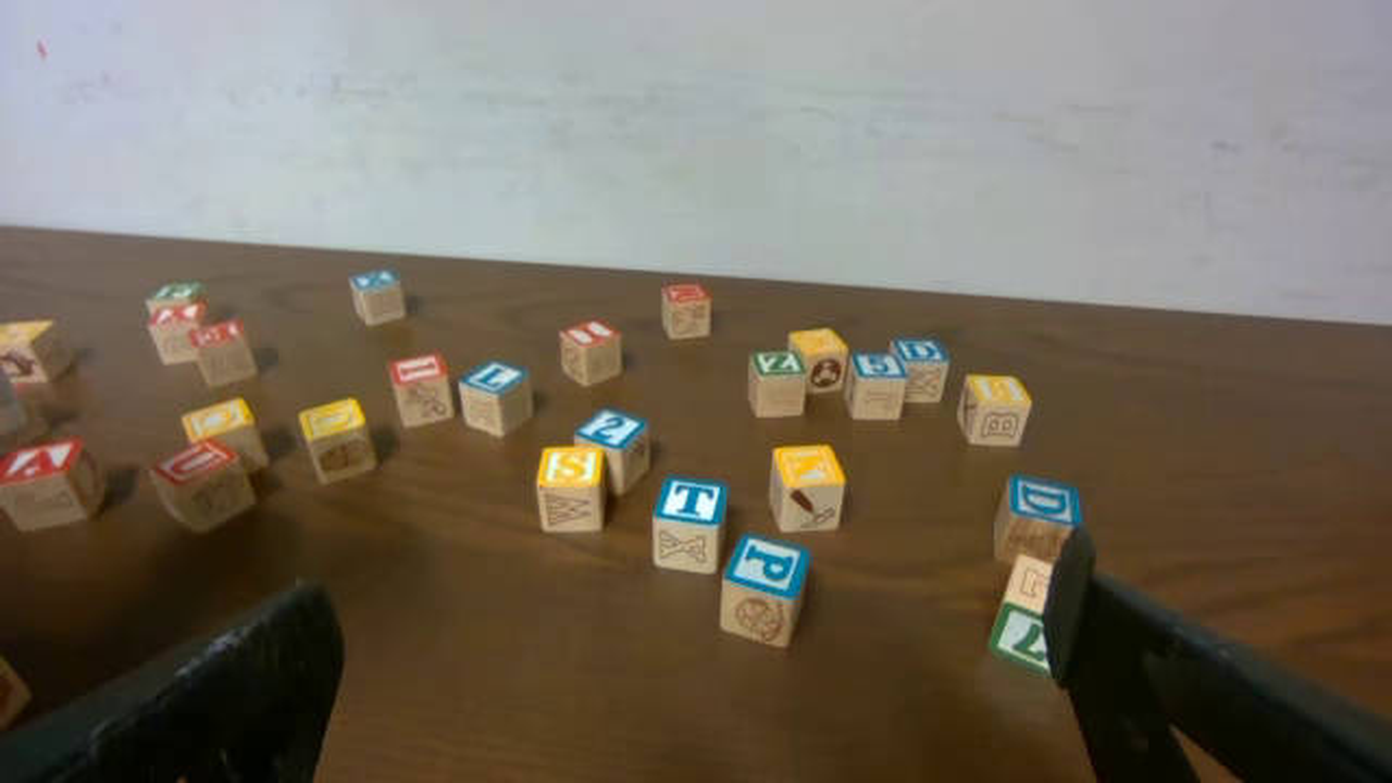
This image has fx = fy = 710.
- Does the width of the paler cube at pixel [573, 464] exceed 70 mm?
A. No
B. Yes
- A.
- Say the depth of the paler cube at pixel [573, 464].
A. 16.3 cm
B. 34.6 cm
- B.
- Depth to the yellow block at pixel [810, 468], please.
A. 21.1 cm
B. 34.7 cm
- B.
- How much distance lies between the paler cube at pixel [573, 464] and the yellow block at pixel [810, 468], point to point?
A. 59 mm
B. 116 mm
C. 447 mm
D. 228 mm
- B.
